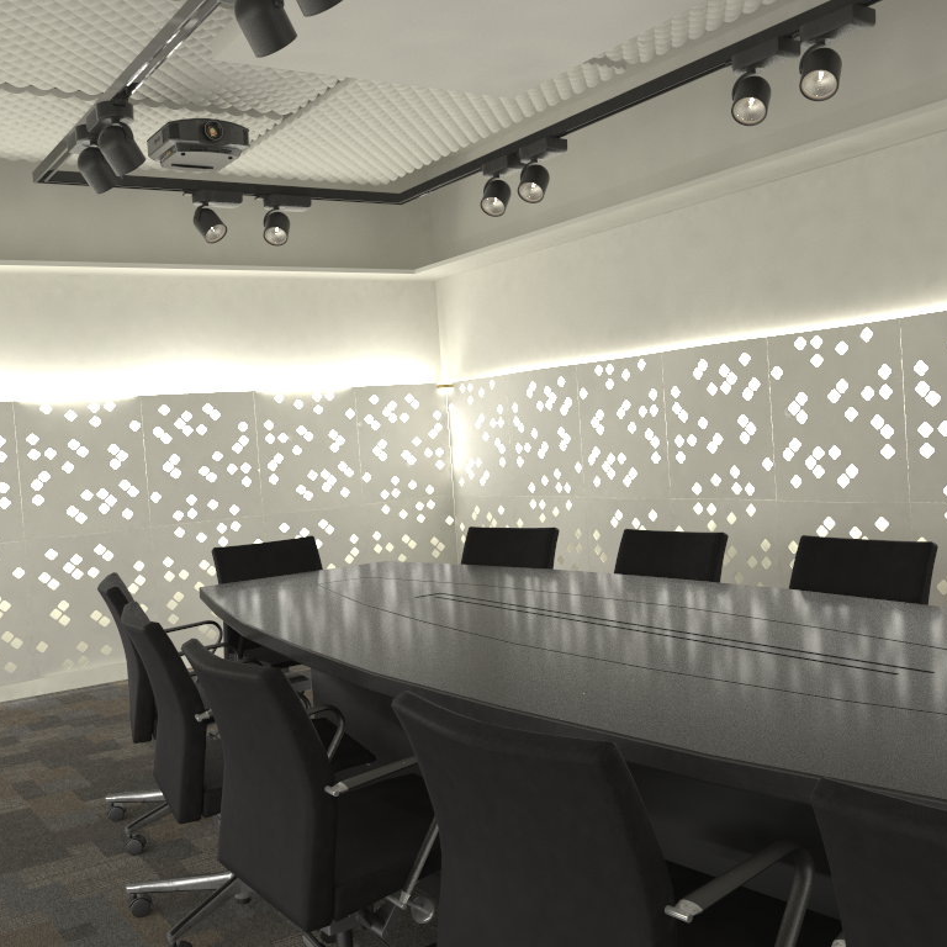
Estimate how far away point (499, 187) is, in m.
3.813
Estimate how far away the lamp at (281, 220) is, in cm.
418.9
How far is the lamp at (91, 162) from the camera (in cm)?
317.2
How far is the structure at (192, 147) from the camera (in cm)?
433.3
